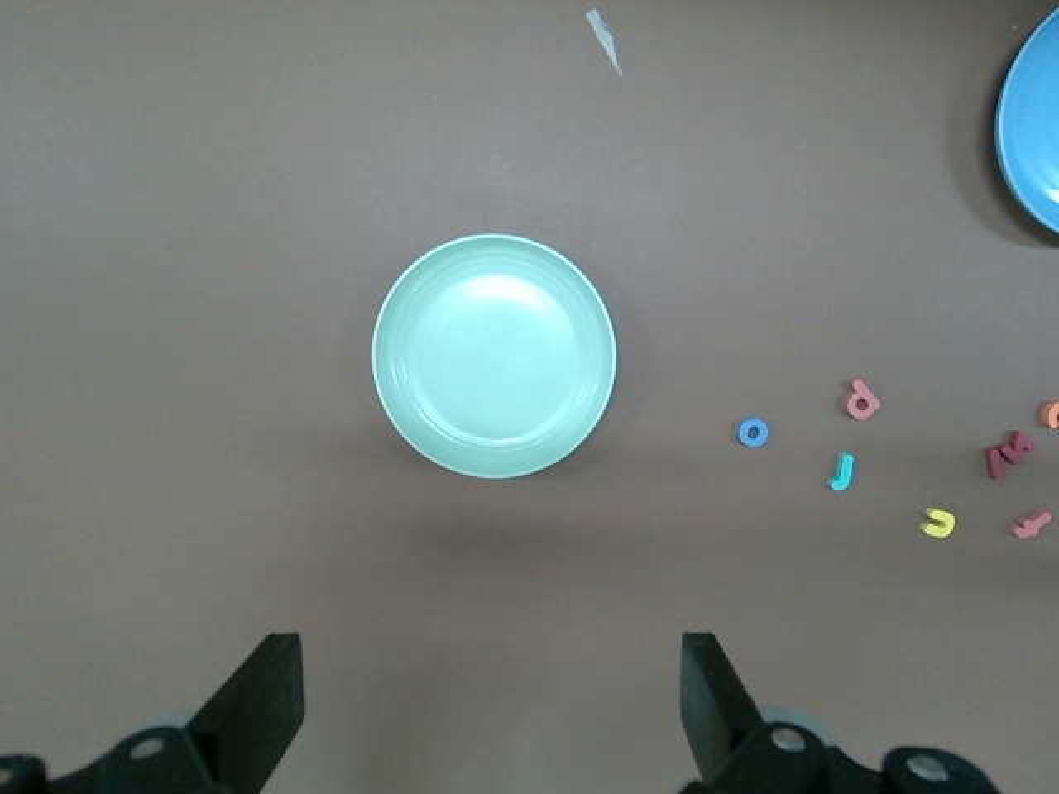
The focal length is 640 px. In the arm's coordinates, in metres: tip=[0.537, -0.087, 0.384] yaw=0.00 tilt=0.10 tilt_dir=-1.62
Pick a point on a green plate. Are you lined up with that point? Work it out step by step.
Green plate: at (495, 356)
Spot straight below the gripper: (524, 393)
Gap right in the image ≈ -0.023 m
Gap up in the image ≈ 0.032 m
Image right, in the arm's axes = (cos(yaw), sin(yaw)) = (cos(0.00), sin(0.00)) = (1.000, 0.000)
Image up, in the arm's axes = (-sin(yaw), cos(yaw)) = (0.000, 1.000)
Move = gap right · image right + gap up · image up = -0.023 · (1.000, 0.000) + 0.032 · (0.000, 1.000) = (-0.023, 0.032) m
Target = tip + move = (0.537, -0.087) + (-0.023, 0.032) = (0.514, -0.055) m
Distance to move = √((-0.023)² + 0.032²) = 0.039 m
Lined up (within 0.02 m)? 0.039 ≥ 0.02, so no
